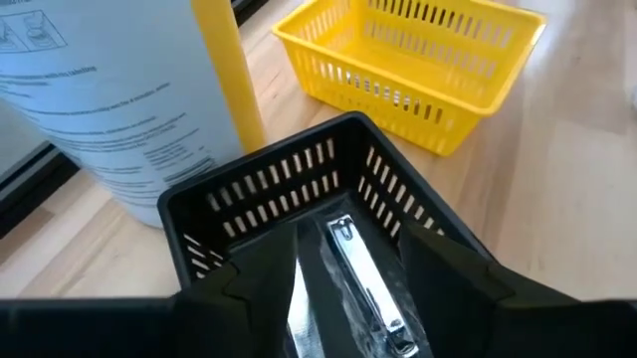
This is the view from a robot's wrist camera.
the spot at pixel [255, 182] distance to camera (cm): 16.8
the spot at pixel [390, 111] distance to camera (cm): 21.6
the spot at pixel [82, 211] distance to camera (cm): 21.0
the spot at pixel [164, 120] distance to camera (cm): 13.3
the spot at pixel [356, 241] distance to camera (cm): 17.5
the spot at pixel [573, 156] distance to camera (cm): 21.7
